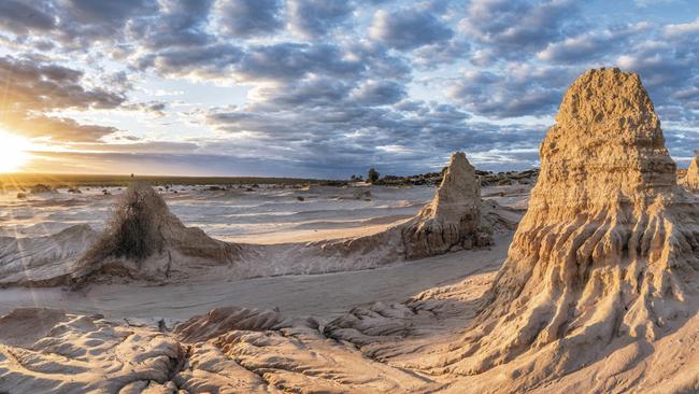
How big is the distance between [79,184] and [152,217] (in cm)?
7155

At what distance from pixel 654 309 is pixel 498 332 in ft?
5.49

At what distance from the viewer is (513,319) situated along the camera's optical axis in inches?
255

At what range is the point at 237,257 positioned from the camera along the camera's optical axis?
646 inches

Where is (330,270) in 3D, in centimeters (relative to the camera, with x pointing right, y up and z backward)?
(-54, -213, -1557)

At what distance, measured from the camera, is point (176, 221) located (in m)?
16.3

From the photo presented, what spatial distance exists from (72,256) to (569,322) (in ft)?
48.7

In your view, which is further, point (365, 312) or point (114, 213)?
point (114, 213)

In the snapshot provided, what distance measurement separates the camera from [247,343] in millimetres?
7805

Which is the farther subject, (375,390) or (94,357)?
(94,357)

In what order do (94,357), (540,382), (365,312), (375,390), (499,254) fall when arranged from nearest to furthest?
(540,382), (375,390), (94,357), (365,312), (499,254)

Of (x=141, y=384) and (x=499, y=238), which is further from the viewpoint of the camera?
(x=499, y=238)

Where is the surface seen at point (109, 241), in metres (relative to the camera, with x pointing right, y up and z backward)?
(-6.72, -1.25, -15.05)

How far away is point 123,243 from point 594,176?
41.3ft

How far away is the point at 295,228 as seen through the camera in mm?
25594

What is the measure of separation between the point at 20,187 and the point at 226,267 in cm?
5278

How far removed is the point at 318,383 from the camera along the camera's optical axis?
627 centimetres

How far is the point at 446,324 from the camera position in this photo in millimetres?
7945

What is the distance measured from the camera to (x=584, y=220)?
22.4ft

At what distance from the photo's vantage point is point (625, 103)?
275 inches

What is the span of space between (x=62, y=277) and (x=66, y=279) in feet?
0.41

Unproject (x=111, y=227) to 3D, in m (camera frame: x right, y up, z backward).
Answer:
(-6.78, -0.87, -15.34)

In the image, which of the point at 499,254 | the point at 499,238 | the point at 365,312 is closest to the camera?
the point at 365,312
